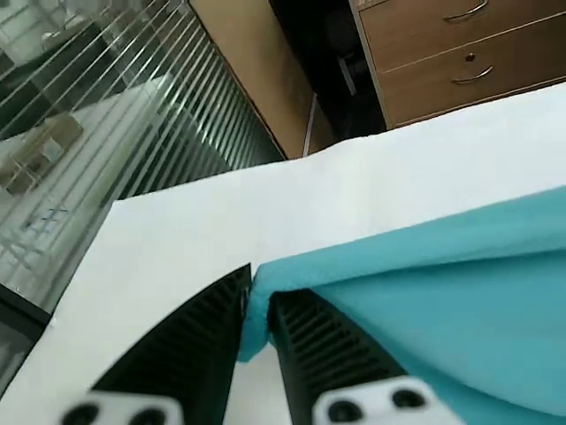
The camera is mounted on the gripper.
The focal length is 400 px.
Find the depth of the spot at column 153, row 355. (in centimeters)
Estimated at 9cm.
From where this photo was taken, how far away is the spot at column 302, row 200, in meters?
Around 0.45m.
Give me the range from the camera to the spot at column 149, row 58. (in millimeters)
It's about 898mm away.
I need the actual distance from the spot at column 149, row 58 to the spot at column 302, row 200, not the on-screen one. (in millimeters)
642mm or so.
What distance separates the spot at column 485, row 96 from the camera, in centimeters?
I'd say 123cm.
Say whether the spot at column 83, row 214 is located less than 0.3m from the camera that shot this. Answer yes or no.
No
